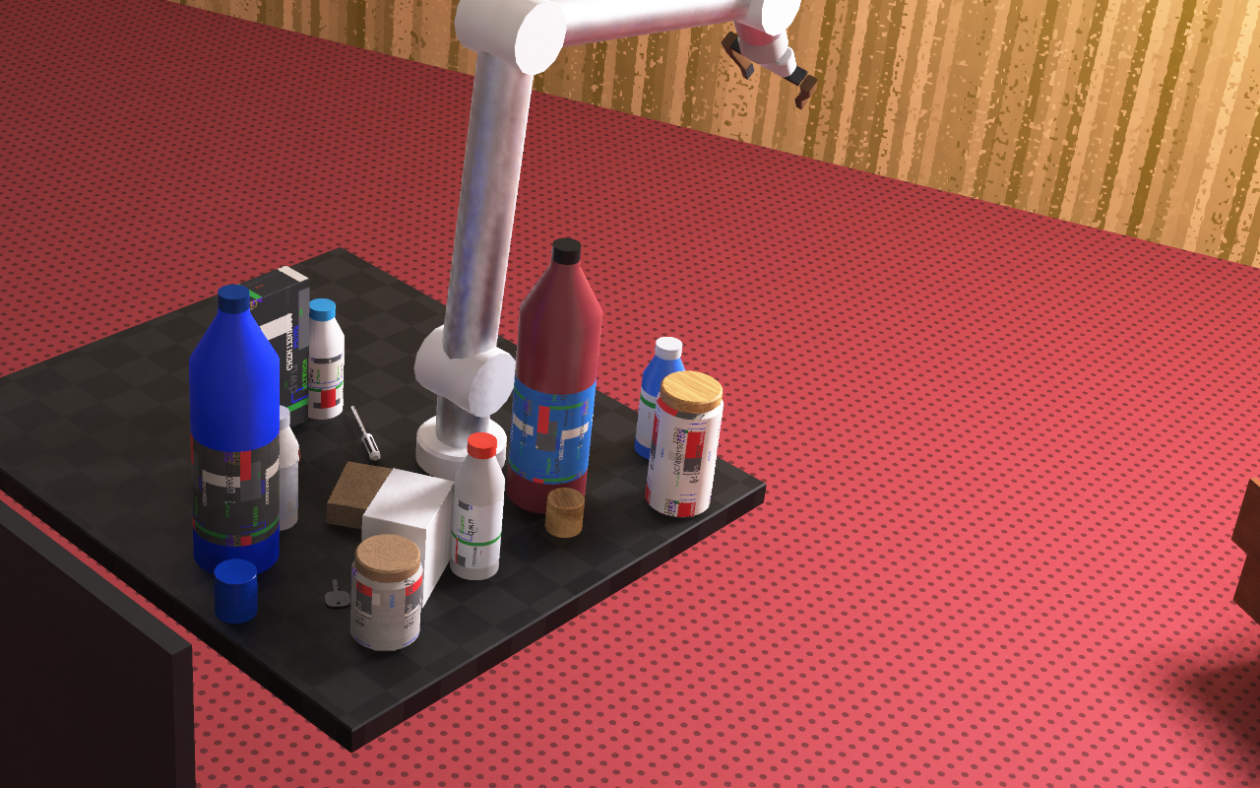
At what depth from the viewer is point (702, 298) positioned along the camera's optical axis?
4.312 metres

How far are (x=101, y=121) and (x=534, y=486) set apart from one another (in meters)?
2.913

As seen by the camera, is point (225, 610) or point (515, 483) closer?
point (225, 610)

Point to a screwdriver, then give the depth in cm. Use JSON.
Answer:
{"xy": [367, 440], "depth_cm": 228.6}

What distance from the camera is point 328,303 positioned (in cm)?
229.0

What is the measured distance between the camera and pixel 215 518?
203.5 centimetres

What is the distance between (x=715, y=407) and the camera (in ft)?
7.120

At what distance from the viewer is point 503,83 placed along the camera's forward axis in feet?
6.717

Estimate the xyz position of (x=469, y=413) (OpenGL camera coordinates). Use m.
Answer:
(-0.177, -0.021, -2.227)

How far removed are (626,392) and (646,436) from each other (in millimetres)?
1643

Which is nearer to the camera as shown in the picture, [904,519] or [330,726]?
[330,726]

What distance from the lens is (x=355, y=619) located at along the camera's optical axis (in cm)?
198.2

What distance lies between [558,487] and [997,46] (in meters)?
2.785

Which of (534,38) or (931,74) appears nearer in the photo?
(534,38)

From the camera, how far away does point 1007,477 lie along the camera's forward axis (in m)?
3.829

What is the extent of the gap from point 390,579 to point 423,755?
3.751ft

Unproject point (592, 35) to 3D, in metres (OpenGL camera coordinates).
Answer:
(-0.039, 0.372, -2.099)

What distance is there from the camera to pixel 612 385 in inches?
156.59
